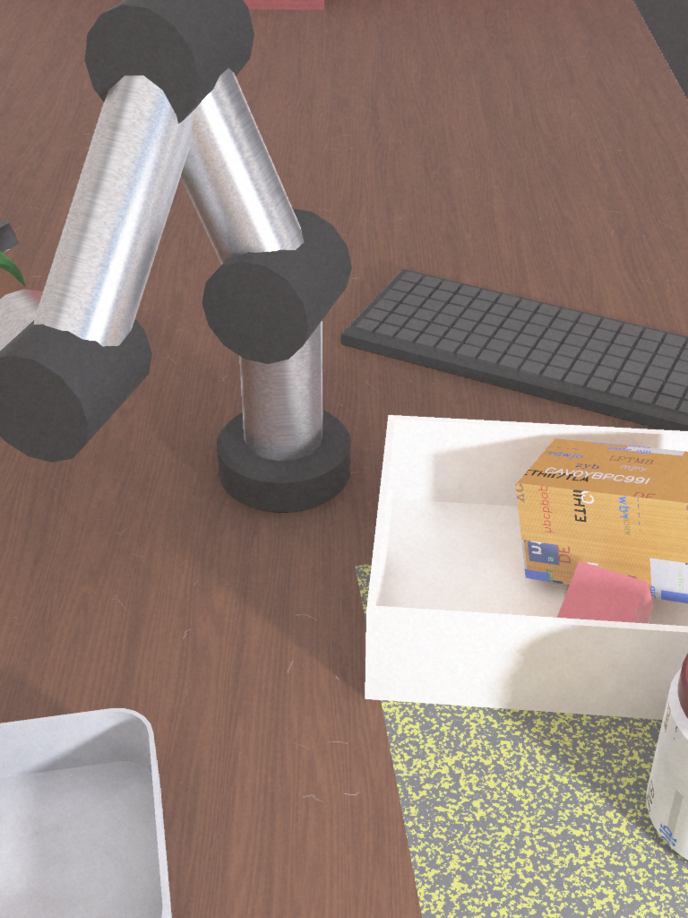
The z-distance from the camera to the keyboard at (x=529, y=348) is 1.083 m.
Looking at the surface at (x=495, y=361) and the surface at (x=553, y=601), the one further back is the surface at (x=495, y=361).
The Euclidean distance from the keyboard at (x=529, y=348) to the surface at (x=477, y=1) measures 0.987 m.
